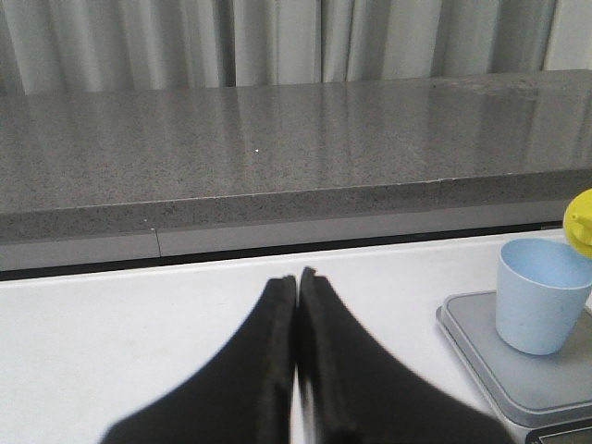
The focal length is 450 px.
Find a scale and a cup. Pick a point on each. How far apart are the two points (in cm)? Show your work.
Scale: pixel (539, 395), depth ≈ 36.2 cm
Cup: pixel (533, 324), depth ≈ 37.5 cm
Gap across the image ≈ 5.3 cm
Depth gap = 37.5 - 36.2 = 1.3 cm
Total distance = √(gap across the image² + depth gap²) = √(5.3² + 1.3²) = 5.5 cm
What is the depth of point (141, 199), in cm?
55.1
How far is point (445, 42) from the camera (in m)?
1.157
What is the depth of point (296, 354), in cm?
10.7
